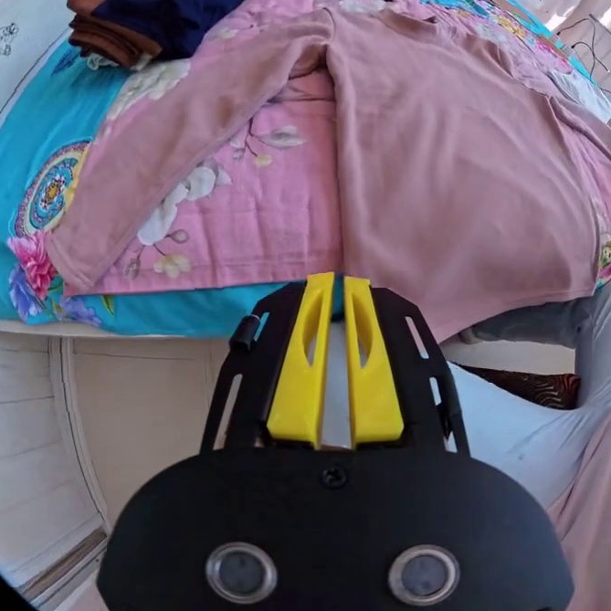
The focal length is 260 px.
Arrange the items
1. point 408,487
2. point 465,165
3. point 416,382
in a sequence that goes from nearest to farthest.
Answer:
point 408,487 < point 416,382 < point 465,165

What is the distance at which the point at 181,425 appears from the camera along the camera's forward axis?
872mm

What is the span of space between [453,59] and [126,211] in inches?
26.75

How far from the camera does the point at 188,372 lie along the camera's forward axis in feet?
2.927

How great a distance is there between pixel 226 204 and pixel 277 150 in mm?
97

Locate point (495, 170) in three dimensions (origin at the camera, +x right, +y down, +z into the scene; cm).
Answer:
(28.5, -20.1, 28.2)

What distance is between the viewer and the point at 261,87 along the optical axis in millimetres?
271

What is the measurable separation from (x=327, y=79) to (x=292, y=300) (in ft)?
1.327

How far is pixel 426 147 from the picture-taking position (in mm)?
284

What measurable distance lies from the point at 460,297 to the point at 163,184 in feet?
1.363

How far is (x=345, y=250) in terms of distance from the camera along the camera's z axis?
0.968 feet

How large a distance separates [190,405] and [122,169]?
833 mm

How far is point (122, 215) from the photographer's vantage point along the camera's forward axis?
0.269m

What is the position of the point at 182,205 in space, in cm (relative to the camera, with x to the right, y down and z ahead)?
(-15.5, -11.6, 28.3)

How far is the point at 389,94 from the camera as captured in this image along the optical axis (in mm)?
298

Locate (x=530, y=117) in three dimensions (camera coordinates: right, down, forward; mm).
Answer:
(461, -386, 301)

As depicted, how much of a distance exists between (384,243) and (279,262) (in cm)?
12.4

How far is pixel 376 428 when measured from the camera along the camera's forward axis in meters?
0.064

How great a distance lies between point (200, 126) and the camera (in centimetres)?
27.3

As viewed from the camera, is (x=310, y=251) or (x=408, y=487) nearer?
(x=408, y=487)

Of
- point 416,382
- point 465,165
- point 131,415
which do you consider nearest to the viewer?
point 416,382

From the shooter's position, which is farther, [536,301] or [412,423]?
[536,301]

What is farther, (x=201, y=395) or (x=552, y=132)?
(x=201, y=395)
